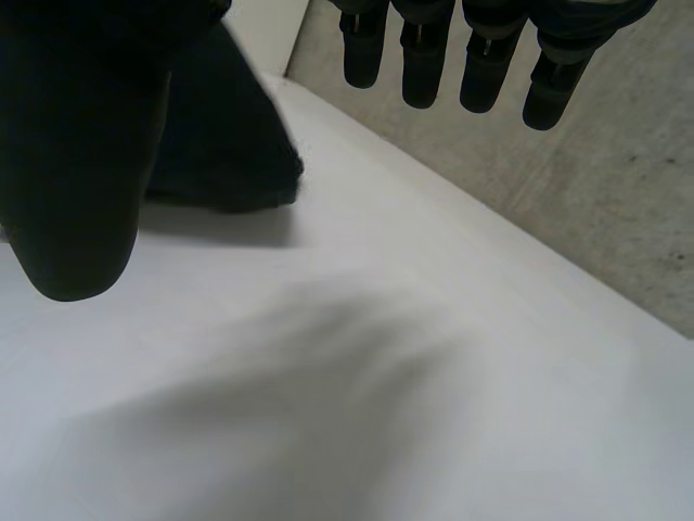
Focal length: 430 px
Comparing the spot at (335, 440) with the spot at (550, 145), the object at greater depth is the spot at (550, 145).
Measured point to point, the spot at (133, 330) and the spot at (395, 289) are 0.172 meters apart.
Along the camera's viewing axis, the spot at (133, 330) is 0.176 meters out.
The distance of the spot at (374, 452) from the spot at (464, 341) is about 0.124 meters.
The depth of the spot at (464, 341) is 0.276 meters.
The range from the camera to the spot at (395, 289) is 0.296 meters.
